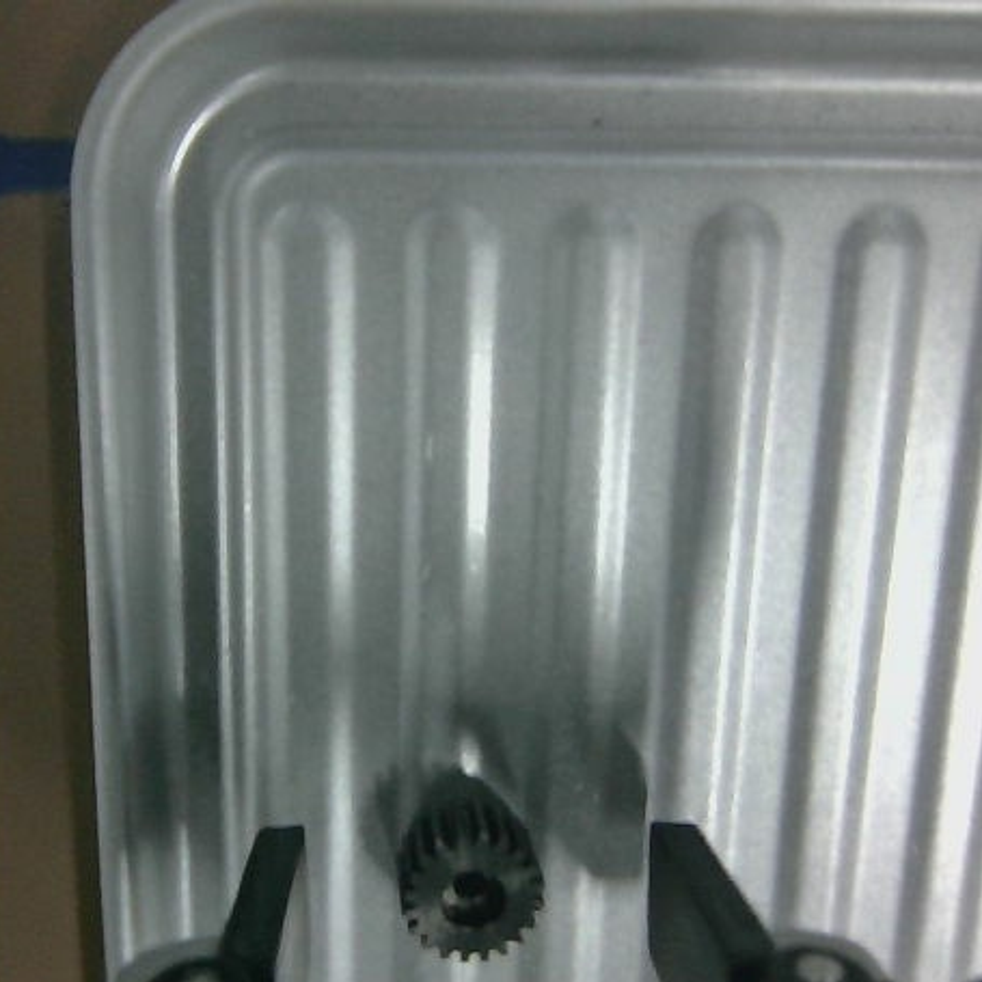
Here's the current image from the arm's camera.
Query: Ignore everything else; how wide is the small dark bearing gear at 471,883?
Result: 21 millimetres
